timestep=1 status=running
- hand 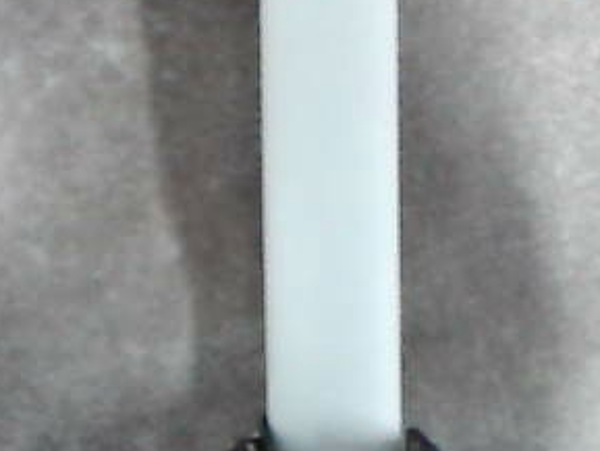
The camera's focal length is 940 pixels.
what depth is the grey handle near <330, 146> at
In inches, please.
About 5 inches
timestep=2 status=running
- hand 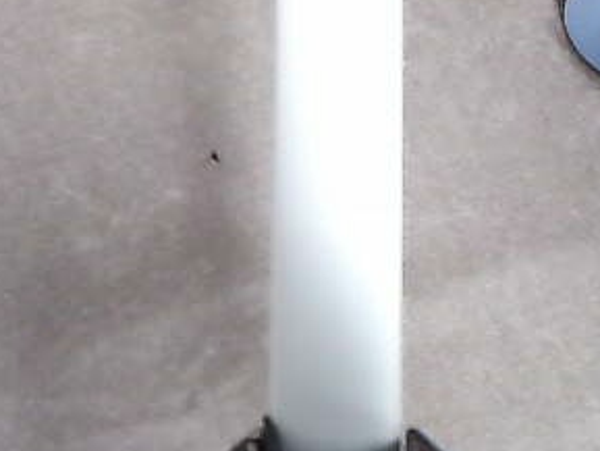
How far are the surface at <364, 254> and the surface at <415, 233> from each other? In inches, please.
About 9 inches
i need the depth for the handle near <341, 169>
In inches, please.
About 5 inches
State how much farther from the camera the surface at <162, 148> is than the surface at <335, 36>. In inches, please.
About 9 inches
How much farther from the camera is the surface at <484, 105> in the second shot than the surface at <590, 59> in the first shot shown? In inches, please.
8 inches
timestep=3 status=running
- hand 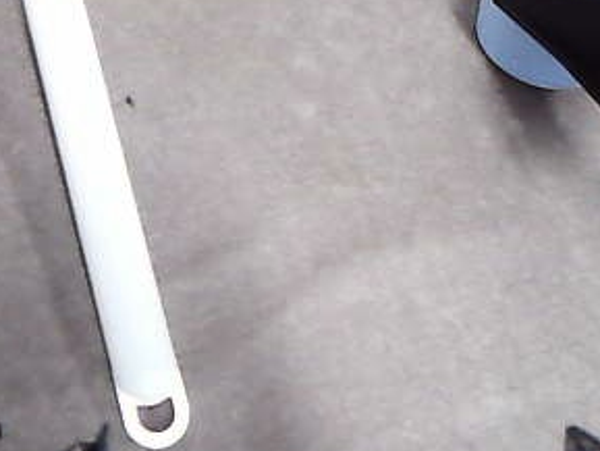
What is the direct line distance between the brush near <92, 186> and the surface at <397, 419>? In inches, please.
About 5 inches
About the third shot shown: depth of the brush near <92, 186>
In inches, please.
About 11 inches
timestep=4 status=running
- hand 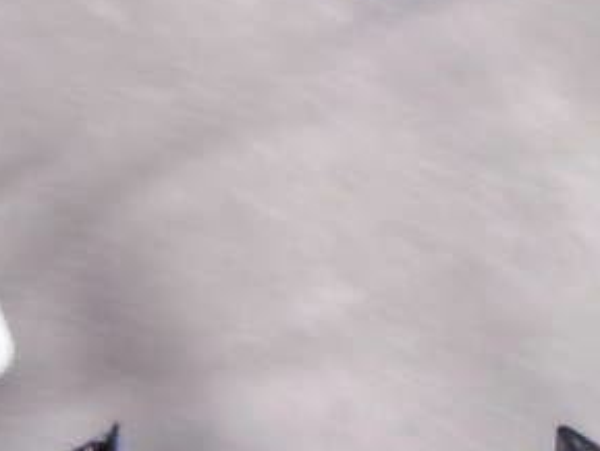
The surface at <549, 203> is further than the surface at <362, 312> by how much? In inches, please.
About 2 inches
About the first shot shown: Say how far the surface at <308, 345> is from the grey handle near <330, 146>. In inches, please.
About 1 inch
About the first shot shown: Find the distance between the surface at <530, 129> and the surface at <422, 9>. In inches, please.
About 1 inch
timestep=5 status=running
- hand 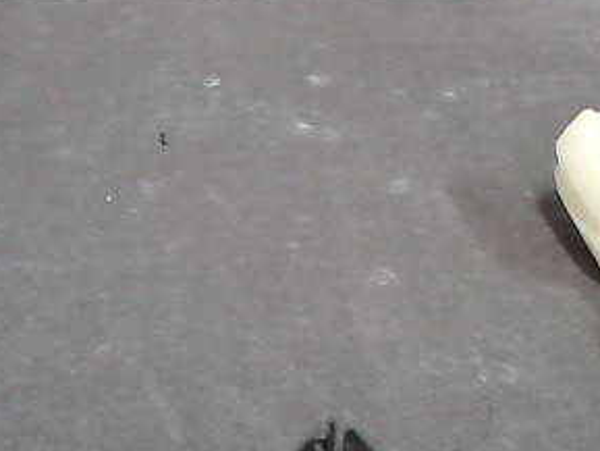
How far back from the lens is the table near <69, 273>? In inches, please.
About 15 inches
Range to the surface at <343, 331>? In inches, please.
About 14 inches
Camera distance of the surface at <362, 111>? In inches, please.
About 21 inches
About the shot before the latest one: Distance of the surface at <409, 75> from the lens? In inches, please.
About 15 inches
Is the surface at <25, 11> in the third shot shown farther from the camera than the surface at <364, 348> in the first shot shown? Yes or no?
Yes
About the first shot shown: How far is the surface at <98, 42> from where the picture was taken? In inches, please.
About 6 inches
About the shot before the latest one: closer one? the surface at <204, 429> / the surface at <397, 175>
The surface at <204, 429>
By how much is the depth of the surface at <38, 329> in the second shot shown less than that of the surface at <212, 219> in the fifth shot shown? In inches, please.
5 inches
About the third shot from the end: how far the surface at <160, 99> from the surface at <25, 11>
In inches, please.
About 2 inches
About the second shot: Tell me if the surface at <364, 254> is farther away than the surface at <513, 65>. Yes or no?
No
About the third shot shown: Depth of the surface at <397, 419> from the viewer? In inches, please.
About 12 inches
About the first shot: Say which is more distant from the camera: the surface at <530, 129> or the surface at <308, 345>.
The surface at <530, 129>
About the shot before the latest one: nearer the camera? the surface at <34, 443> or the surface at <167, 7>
The surface at <34, 443>
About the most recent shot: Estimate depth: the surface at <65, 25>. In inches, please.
About 26 inches
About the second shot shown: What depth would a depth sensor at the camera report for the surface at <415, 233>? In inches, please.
About 13 inches
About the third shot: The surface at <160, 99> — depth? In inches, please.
About 13 inches
